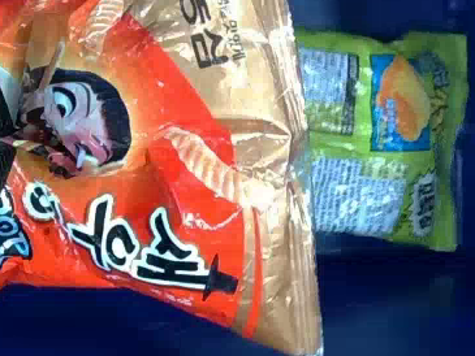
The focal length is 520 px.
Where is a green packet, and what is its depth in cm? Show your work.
Location: (385, 101)
Opposite edges: (376, 235), (382, 43)
Size in pixels = √((382 − 376)² + (235 − 43)²) = 192 px
Real size ≈ 14.0 cm
Distance = focal length × real size ÷ size in pixels = 520 × 14.0 ÷ 192 = 37.9 cm
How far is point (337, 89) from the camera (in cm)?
34.6
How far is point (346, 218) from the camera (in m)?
0.367
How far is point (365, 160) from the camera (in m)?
0.359
